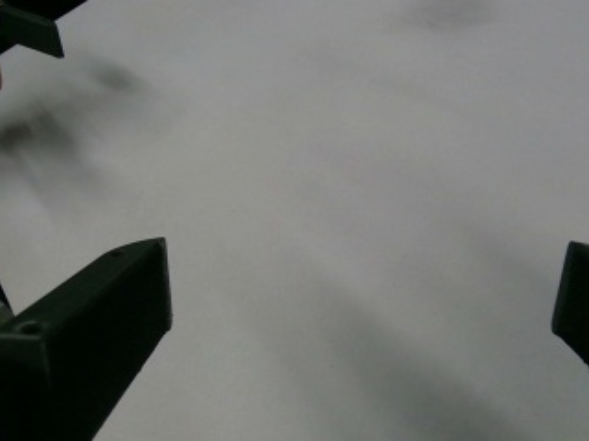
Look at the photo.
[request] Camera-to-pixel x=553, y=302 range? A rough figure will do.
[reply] 16 cm.
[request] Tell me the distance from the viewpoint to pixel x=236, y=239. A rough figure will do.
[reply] 23 cm.
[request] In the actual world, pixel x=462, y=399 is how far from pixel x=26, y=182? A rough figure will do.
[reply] 34 cm.
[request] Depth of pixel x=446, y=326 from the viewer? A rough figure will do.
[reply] 16 cm.
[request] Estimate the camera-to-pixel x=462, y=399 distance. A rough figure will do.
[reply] 15 cm.
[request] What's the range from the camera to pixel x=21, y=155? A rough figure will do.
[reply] 35 cm.
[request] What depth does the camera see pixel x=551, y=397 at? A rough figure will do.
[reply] 14 cm.
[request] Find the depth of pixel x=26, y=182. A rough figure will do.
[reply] 32 cm.
